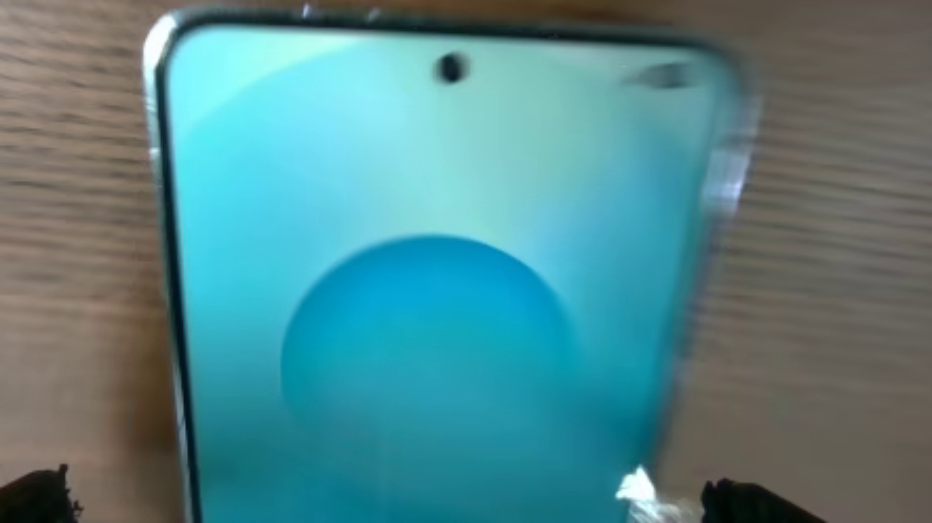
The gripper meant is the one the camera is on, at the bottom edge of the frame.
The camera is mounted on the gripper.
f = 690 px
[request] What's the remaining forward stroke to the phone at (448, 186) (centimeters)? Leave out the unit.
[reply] 1.3
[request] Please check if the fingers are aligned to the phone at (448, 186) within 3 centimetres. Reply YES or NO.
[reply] NO
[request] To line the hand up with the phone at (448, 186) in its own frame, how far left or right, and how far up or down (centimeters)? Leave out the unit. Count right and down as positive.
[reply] 0.6, -4.3
